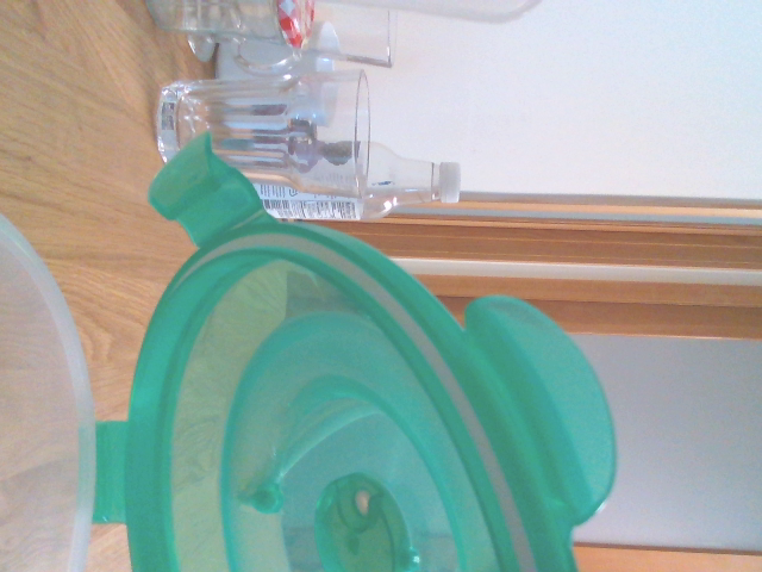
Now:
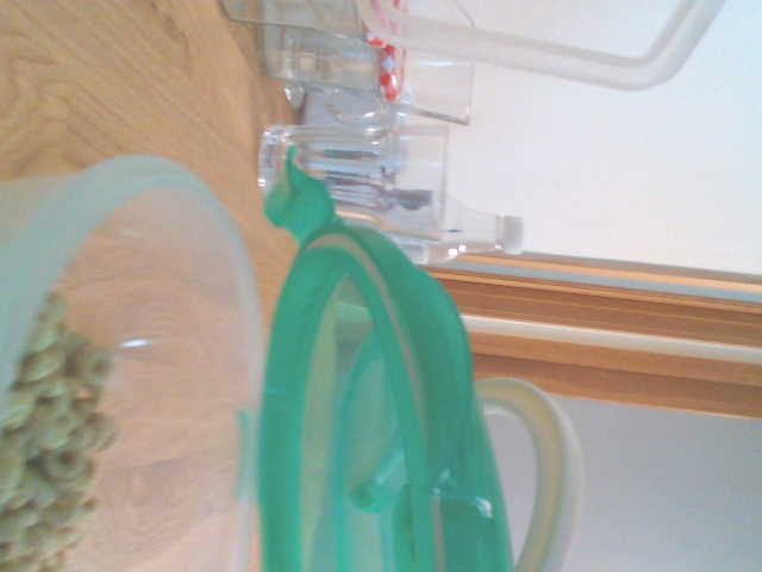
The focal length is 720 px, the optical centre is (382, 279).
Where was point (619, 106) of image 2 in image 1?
[569, 34]
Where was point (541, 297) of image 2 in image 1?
[518, 234]
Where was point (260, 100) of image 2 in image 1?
[152, 56]
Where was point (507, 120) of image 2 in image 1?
[454, 57]
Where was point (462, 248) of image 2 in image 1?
[395, 201]
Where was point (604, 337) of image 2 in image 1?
[583, 270]
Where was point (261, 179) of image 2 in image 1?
[160, 143]
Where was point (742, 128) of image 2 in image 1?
[699, 49]
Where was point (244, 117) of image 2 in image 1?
[131, 76]
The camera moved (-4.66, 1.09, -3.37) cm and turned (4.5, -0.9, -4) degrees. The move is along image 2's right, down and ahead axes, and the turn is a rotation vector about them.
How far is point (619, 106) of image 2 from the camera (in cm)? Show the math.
Match in image 1: (569, 34)
Lens distortion: small
Without the rotation = (569, 34) rotated by (-4.5, 0.9, 4) degrees = (591, 108)
Parallax in x = 591 − 619 = -28 px
Pixels from centre = 591 − 382 = 209 px
Depth = (focal length × move right − pixels from centre × move ahead) / parallax = (720 × (-4.66) − 209 × (-3.37)) / (-28) = (-3355.2 − (-704.33)) / (-28) = -2650.87 / (-28) = 94.7 cm
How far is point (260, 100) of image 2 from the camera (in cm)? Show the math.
Match in image 1: (152, 56)
Lens distortion: small
Without the rotation = (152, 56) rotated by (-4.5, 0.9, 4) degrees = (183, 103)
Parallax in x = 183 − 260 = -77 px
Pixels from centre = 183 − 382 = -199 px
Depth = (focal length × move right − pixels from centre × move ahead) / parallax = (720 × (-4.66) − (-199) × (-3.37)) / (-77) = (-3355.2 − 670.63) / (-77) = -4025.83 / (-77) = 52.3 cm
